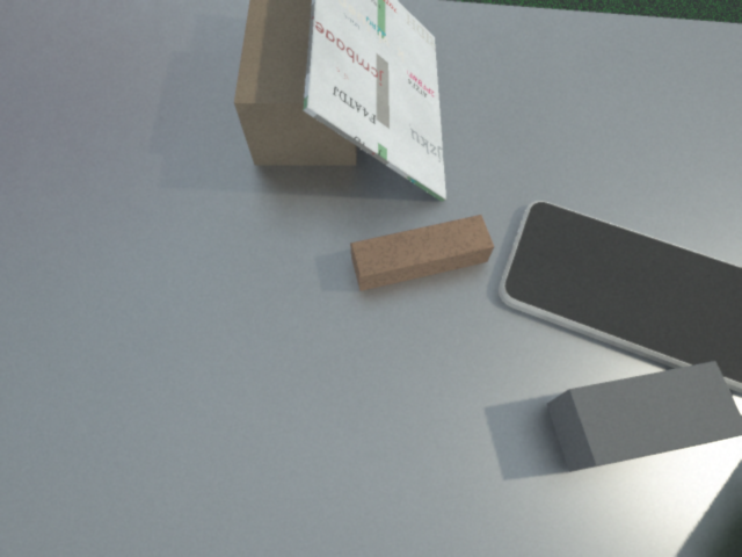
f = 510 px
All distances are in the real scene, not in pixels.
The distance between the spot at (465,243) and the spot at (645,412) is 0.119 meters.
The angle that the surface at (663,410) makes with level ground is 0 deg.
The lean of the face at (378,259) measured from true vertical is 90 deg.
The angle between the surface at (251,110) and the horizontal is 90 deg.
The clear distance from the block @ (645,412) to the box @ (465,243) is 0.085 meters.
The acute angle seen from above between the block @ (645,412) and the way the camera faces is 80 deg.
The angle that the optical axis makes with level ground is 65 deg.
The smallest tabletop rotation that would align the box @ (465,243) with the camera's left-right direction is 14 deg.
